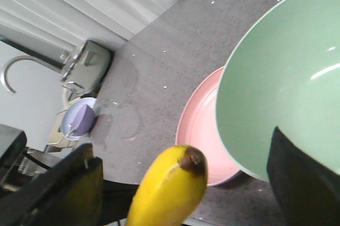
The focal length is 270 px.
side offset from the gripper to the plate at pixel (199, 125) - right: 3.3 cm
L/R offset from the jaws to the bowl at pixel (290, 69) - right: 12.9 cm
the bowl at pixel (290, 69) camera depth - 32.5 cm
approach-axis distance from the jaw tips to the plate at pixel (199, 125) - 32.7 cm
